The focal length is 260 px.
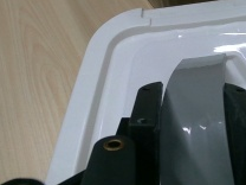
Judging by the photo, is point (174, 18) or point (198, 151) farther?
point (174, 18)

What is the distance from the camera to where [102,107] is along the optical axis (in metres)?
0.153

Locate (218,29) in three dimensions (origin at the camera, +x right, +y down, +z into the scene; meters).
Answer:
(0.064, -0.043, 0.165)

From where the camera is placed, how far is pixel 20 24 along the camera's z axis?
34.2cm

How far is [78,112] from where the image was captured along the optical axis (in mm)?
147

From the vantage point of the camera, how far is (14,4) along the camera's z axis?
1.225ft

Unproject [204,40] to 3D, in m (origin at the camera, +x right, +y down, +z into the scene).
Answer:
(0.053, -0.034, 0.162)

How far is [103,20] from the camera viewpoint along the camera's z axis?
1.012 ft

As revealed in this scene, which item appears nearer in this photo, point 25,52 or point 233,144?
point 233,144

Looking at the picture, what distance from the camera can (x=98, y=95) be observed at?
15.8 centimetres

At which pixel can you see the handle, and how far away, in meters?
(193,137), 0.078 meters

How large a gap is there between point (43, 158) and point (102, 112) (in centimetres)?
9.9

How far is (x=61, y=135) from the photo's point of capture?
138 mm

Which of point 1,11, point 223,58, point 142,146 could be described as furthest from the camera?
point 1,11

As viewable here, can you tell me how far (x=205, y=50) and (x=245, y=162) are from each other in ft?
0.335

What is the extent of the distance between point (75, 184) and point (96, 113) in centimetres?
8.0

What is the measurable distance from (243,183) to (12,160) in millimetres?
204

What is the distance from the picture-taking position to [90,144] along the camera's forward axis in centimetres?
13.3
